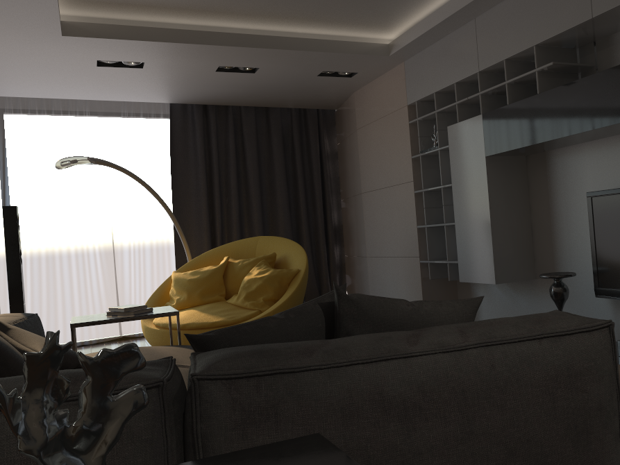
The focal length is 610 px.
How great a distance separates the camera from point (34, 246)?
259 inches

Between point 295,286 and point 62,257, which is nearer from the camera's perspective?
point 295,286

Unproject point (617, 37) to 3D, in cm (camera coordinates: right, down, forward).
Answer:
(194, -123, 368)

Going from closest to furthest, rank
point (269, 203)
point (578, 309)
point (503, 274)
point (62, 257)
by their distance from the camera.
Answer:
1. point (578, 309)
2. point (503, 274)
3. point (62, 257)
4. point (269, 203)

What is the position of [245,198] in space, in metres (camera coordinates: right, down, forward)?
(-0.74, -0.39, 7.24)

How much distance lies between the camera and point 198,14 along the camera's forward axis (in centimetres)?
470

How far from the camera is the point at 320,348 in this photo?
1434 millimetres

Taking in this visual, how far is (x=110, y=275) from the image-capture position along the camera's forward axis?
270 inches

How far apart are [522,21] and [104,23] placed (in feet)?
9.73

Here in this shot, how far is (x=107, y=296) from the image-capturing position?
6858 mm

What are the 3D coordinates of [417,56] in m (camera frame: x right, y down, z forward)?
(0.95, -1.55, 5.30)

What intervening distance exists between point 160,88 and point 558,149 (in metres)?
3.79

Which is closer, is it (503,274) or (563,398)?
(563,398)

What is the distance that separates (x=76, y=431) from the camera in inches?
33.2

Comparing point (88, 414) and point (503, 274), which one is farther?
point (503, 274)

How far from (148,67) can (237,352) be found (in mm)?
4460

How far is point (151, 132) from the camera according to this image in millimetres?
7132

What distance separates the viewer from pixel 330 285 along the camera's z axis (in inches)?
300

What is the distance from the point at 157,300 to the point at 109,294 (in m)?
1.56

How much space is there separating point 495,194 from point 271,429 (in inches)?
140

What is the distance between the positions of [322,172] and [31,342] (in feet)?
17.5

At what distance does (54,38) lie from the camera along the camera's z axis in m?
4.54

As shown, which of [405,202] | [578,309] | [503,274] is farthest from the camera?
[405,202]
